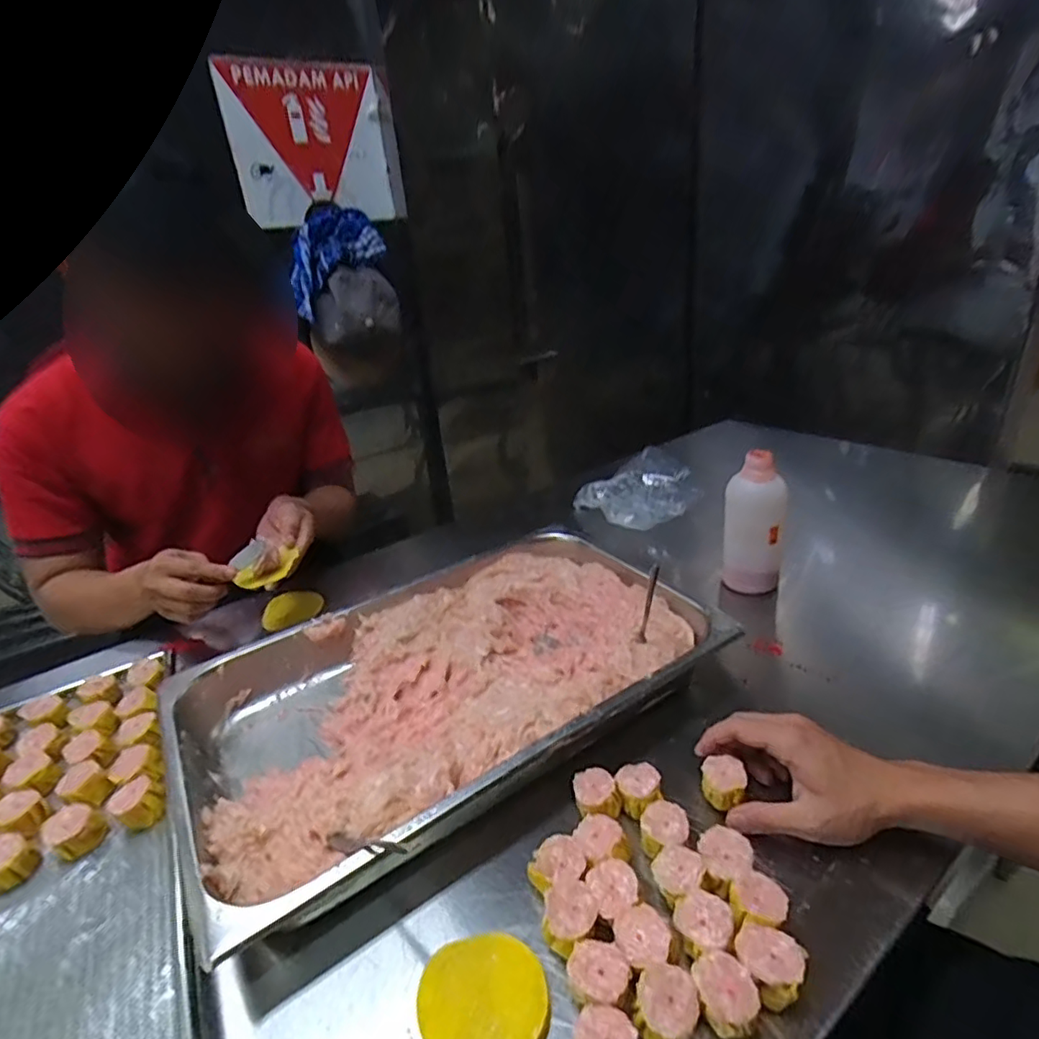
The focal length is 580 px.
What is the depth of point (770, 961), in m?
0.352
